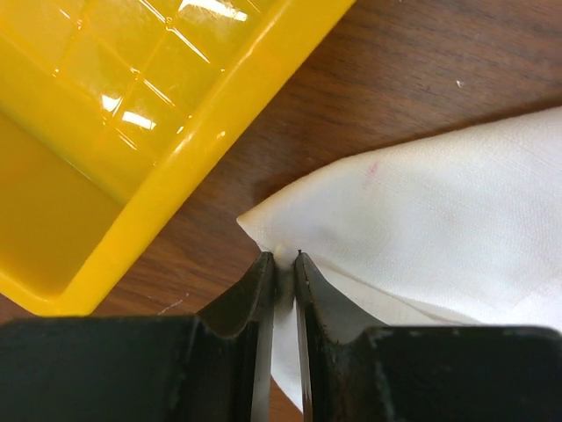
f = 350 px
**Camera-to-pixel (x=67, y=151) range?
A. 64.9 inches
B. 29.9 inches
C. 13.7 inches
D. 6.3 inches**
D

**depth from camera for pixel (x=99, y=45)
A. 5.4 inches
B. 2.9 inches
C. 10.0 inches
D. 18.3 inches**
A

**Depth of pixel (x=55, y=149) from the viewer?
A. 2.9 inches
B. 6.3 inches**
B

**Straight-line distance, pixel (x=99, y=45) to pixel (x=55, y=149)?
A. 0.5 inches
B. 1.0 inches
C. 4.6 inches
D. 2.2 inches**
D

